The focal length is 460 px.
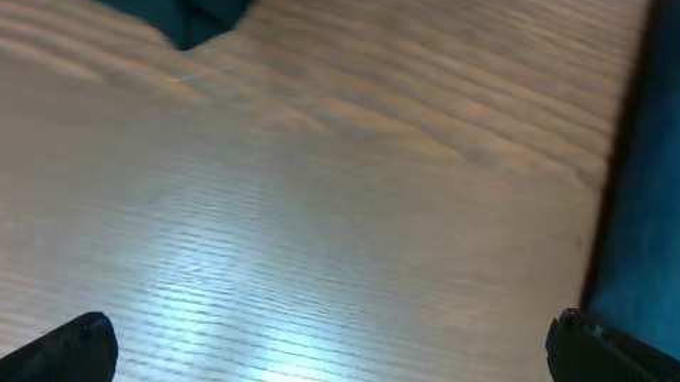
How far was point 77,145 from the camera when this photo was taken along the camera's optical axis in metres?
0.263

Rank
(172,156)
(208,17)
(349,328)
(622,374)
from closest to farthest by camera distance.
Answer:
(622,374)
(208,17)
(172,156)
(349,328)

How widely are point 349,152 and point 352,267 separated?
73mm

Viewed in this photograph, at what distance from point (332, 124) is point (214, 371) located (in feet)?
0.567

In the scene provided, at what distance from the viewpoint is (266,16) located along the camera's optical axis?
266 mm

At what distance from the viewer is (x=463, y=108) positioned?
0.291 m

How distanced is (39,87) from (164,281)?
0.437 feet

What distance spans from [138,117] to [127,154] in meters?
0.023

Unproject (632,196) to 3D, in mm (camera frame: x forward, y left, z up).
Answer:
(294, -185, -3)

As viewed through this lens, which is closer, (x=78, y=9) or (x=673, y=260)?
(x=78, y=9)

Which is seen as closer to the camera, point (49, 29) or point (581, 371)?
point (581, 371)

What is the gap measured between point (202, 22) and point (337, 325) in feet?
0.661

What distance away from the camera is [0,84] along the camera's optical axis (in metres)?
0.252

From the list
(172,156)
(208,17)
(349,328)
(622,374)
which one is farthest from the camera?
(349,328)

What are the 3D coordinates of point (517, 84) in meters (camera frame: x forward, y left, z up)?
(0.293, -0.113, 0.068)

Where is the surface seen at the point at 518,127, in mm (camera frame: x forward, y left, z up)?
(298, -115, 41)

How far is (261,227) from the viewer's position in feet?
0.935

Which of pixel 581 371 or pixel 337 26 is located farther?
pixel 337 26

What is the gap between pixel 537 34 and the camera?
29.0 centimetres

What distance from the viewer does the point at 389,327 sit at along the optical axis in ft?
1.007

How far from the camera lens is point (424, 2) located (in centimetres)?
27.7

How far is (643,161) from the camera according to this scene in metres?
0.290

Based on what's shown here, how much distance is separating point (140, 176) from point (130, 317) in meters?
0.087
